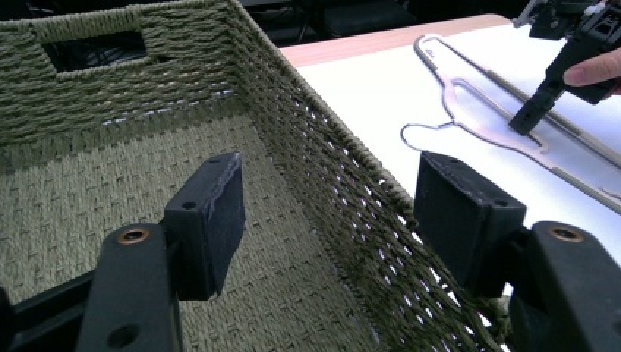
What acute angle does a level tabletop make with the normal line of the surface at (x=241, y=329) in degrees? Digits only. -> 89
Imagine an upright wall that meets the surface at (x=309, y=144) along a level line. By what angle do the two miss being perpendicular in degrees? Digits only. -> 88
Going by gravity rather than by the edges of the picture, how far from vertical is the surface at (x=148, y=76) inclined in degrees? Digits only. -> 1
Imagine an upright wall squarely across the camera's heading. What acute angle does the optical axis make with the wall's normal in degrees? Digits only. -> 47
